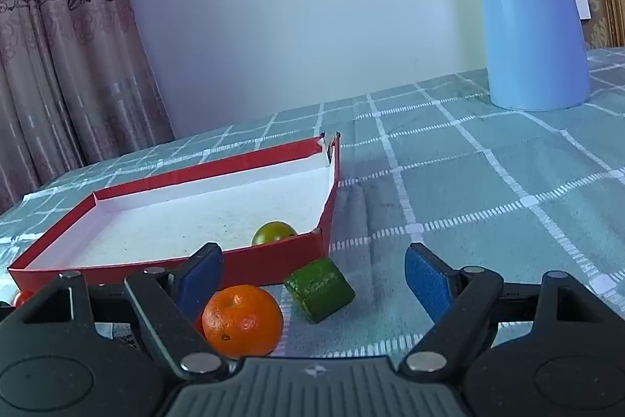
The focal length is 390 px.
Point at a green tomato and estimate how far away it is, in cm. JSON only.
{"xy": [274, 231], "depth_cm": 24.9}
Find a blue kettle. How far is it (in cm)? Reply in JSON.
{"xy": [533, 37], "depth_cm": 39.3}
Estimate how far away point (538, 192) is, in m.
0.26
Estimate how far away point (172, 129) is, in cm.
148.6
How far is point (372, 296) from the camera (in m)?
0.21
